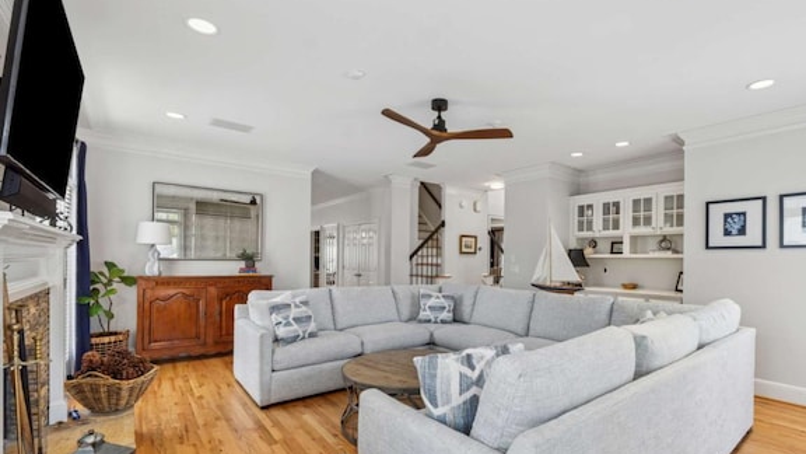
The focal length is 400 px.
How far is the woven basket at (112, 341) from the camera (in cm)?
381.1
